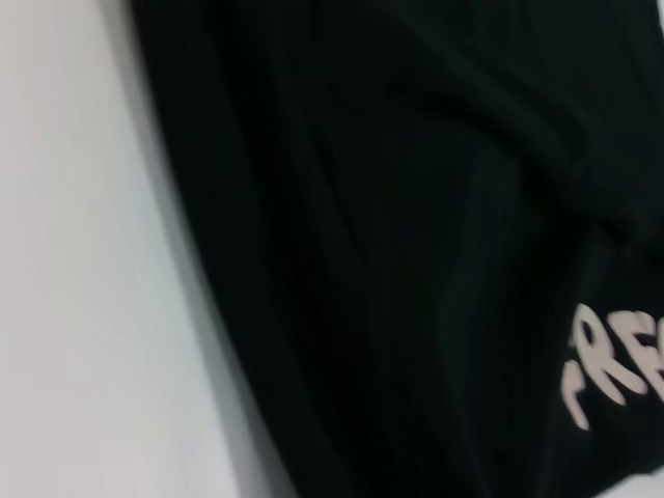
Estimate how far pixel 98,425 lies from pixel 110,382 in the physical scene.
1.0 cm.
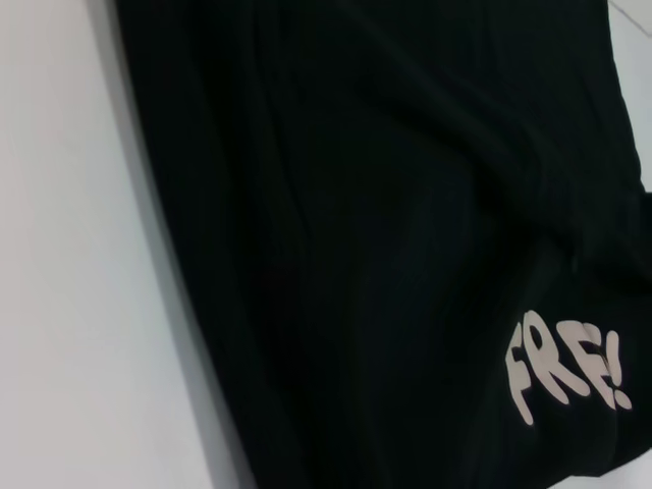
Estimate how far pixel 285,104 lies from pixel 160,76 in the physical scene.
5.2 cm.
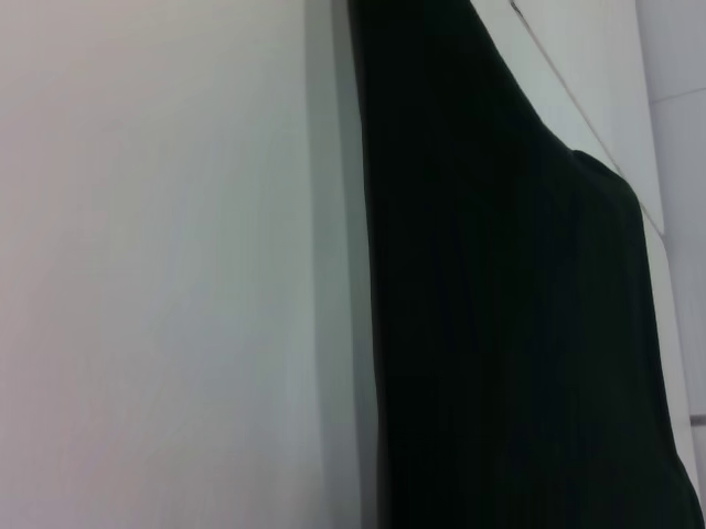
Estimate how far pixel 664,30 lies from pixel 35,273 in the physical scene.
90.3 cm.
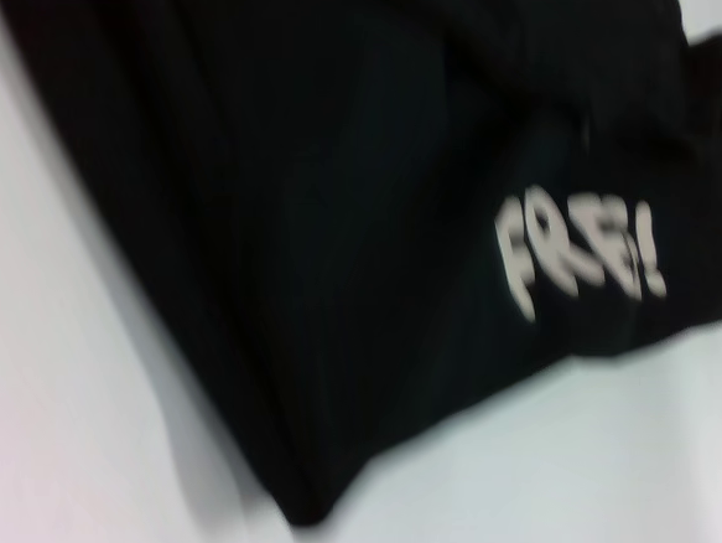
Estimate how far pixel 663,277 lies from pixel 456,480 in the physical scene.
20.5 cm.
